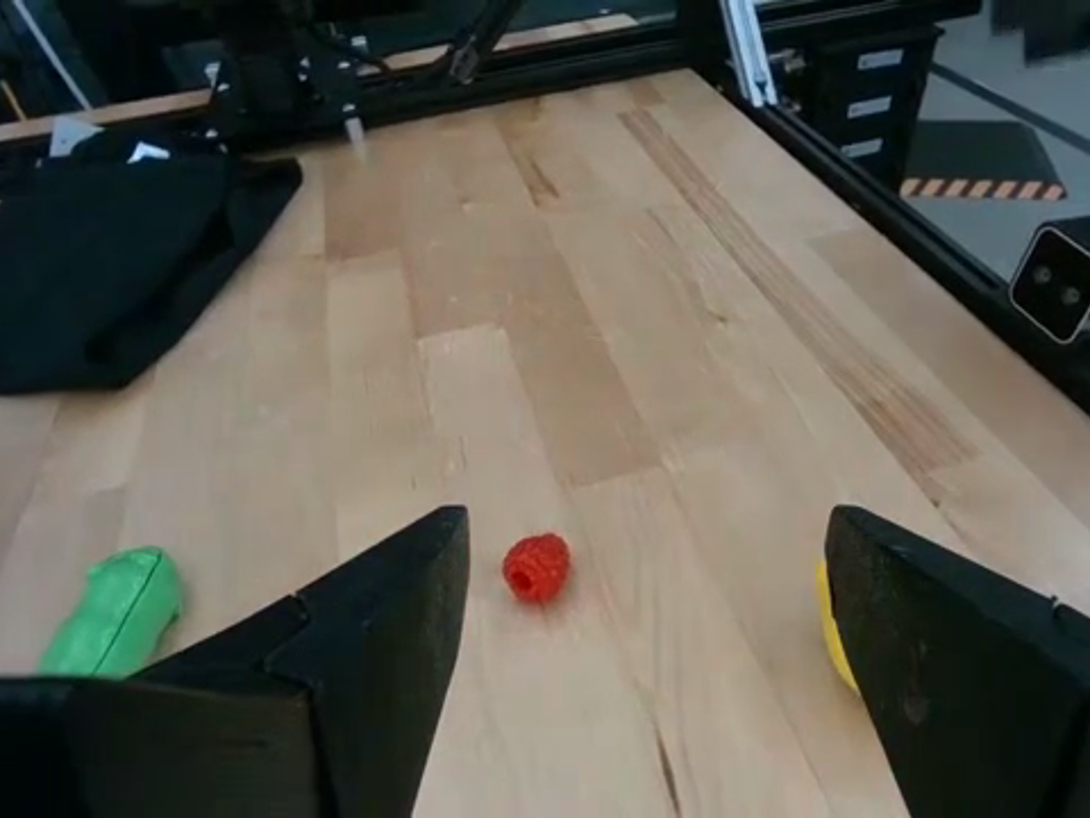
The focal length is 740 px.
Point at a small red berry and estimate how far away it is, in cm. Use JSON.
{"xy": [537, 564], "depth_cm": 26.6}
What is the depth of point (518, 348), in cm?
38.6
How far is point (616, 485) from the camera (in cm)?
31.5
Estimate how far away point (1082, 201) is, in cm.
200.8
